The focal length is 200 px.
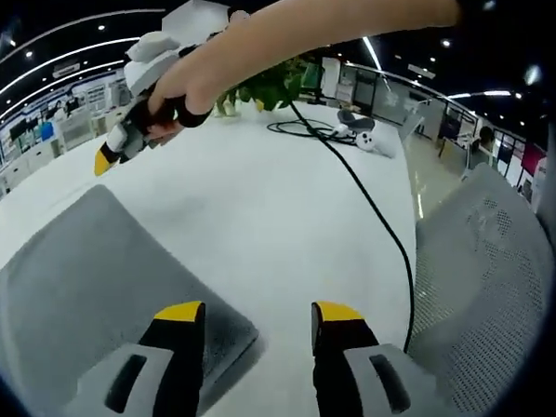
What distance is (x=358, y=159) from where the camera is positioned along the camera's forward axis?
0.467 metres

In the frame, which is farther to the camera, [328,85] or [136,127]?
[328,85]

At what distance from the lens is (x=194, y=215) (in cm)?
23.2

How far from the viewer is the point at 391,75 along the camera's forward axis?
13.686 feet

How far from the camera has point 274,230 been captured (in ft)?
0.744

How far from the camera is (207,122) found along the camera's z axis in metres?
0.652

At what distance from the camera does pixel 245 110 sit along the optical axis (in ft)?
2.786

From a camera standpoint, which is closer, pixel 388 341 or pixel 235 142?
pixel 388 341

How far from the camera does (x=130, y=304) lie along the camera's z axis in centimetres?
12.2

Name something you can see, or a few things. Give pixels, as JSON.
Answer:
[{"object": "black cable", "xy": [374, 207]}]

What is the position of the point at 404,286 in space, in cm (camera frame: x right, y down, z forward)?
(14.2, 8.4, 17.3)

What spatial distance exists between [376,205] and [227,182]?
246 mm

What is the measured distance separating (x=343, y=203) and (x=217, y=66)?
246mm

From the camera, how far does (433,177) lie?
2.763 meters

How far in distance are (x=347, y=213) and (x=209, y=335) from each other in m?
0.229

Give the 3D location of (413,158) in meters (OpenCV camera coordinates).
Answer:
(2.856, -1.054, 3.331)

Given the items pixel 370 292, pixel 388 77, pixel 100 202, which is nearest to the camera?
pixel 370 292

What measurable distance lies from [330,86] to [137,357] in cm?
638.9
